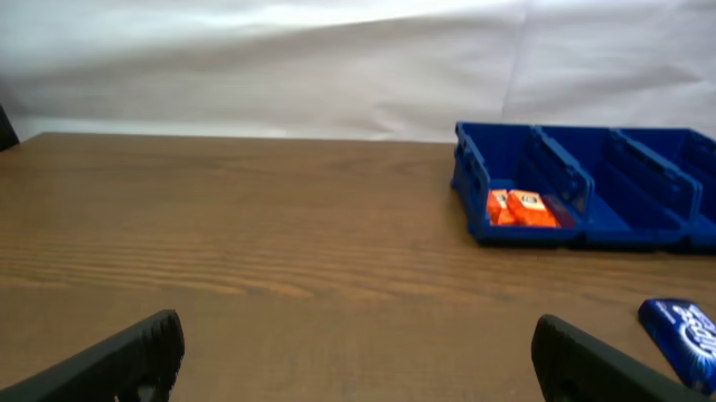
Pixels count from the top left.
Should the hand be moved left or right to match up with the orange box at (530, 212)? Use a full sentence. To grasp the orange box at (530, 212), the jaws have to slide right.
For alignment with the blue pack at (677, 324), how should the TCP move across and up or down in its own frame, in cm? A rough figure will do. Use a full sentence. It's 23 cm to the right and 13 cm down in the gripper's frame.
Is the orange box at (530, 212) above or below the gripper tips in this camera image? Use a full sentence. The orange box at (530, 212) appears above the gripper tips in the camera image.
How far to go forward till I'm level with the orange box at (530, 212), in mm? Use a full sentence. Along the gripper's pointing direction, the orange box at (530, 212) lies ahead of the fingertips by 272 mm.
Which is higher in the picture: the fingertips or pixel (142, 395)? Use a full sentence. In the picture, the fingertips appear higher than pixel (142, 395).
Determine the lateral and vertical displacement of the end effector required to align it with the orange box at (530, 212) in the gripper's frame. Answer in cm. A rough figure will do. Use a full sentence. It's 17 cm to the right and 10 cm down in the gripper's frame.
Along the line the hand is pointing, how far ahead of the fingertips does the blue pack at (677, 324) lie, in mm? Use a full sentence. Moving straight along its axis, the tool tip reaches the level of the blue pack at (677, 324) after 143 mm.
